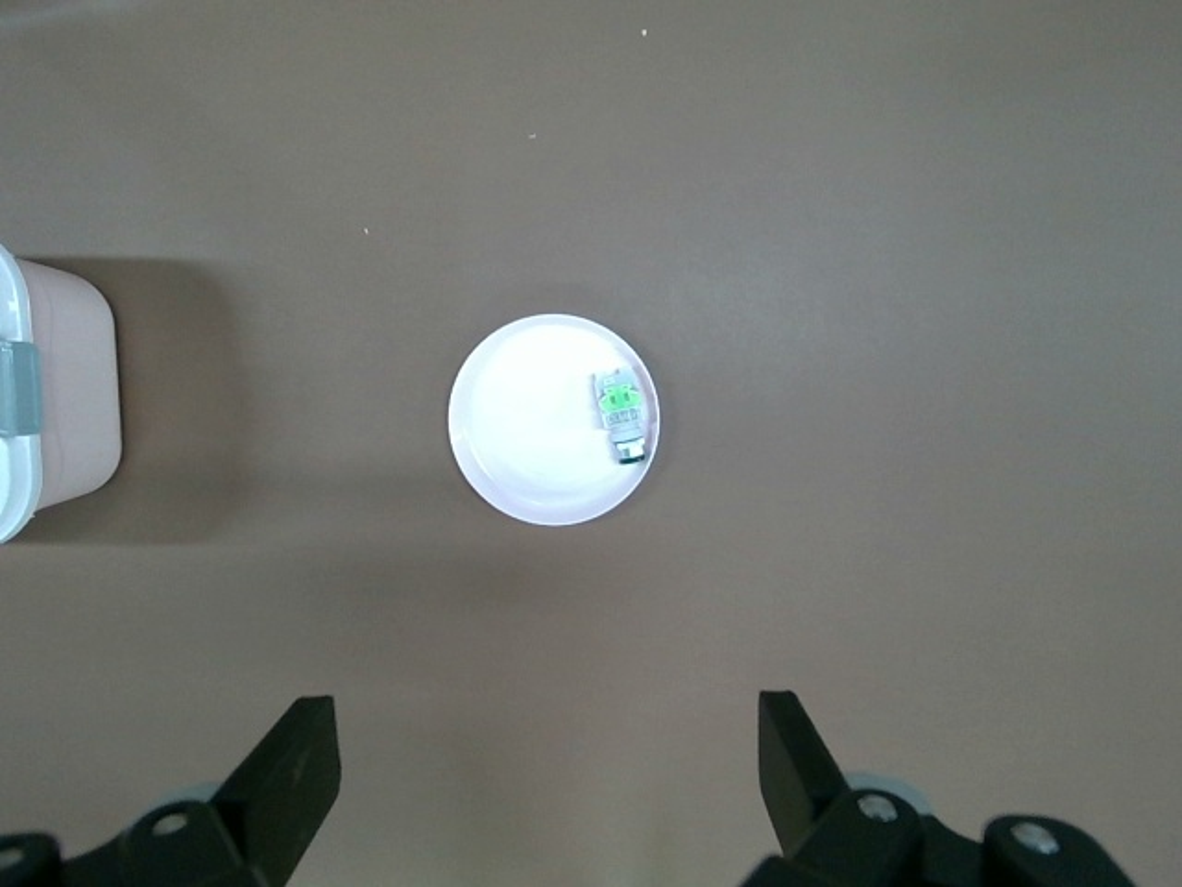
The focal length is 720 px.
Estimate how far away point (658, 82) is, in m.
0.61
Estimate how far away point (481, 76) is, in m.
0.61
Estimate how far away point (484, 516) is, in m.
0.65
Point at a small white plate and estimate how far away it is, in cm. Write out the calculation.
Position in the image: (530, 448)
Opposite edges: (480, 345), (629, 494)
Span in pixels = √((629 − 480)² + (494 − 345)²) = 211 px
Physical span ≈ 18.4 cm
Distance from the camera = focal length × physical span ÷ span in pixels = 720 × 18.4 ÷ 211 = 62.8 cm
